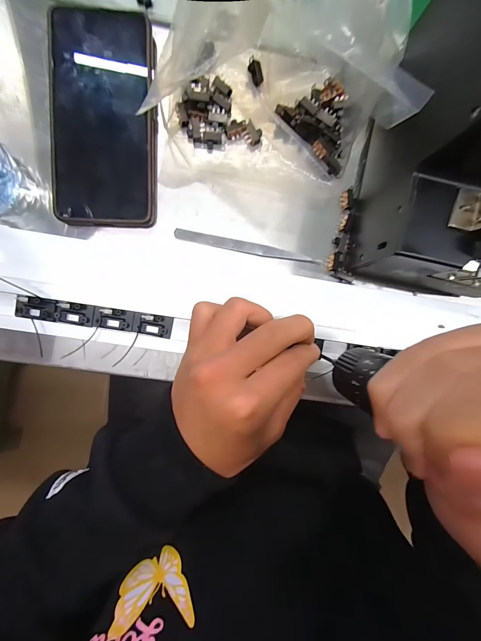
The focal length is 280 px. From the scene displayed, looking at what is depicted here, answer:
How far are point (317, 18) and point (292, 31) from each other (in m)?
0.021

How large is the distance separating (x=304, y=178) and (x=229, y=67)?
110mm

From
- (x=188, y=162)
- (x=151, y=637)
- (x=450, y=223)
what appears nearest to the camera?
(x=151, y=637)

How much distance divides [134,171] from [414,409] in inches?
9.88

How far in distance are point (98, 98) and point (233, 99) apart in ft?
0.362

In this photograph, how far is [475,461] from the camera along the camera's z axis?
0.080 metres

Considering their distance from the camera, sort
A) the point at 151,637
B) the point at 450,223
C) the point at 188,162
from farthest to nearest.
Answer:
1. the point at 188,162
2. the point at 450,223
3. the point at 151,637

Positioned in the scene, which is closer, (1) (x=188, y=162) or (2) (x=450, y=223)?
(2) (x=450, y=223)

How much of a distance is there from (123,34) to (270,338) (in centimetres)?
27.1

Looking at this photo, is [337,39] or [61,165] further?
[61,165]

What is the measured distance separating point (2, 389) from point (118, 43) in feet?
3.221

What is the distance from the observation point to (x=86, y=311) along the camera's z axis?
0.713 ft

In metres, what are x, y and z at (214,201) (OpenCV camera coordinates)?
(-0.023, -0.105, 0.252)

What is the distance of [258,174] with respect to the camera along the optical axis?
25.2cm

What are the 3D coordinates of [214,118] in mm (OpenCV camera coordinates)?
(-22, -170, 242)

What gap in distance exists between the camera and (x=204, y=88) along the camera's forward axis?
240 mm

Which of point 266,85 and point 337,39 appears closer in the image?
point 337,39

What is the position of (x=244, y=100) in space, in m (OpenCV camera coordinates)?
(0.003, -0.191, 0.249)

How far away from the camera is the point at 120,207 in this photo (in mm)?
234

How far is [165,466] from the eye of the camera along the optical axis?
17.3 centimetres

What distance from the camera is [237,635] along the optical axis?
0.179 m

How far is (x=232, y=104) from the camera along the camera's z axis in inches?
9.78

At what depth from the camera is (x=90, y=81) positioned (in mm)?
229
